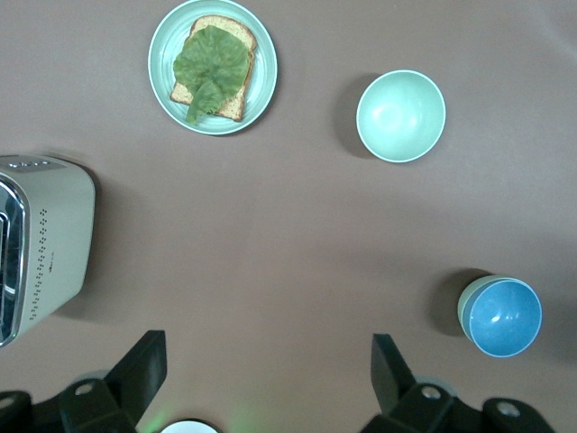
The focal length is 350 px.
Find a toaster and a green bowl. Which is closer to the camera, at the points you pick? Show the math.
Toaster: at (47, 193), depth ≈ 47.3 cm
Green bowl: at (401, 113), depth ≈ 56.5 cm
Depths: 47.3 < 56.5
Closer to the camera: toaster
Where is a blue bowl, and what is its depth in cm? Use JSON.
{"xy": [499, 316], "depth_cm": 63.2}
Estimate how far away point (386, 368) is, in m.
0.124
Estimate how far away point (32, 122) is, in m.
0.576
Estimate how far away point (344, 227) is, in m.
0.617
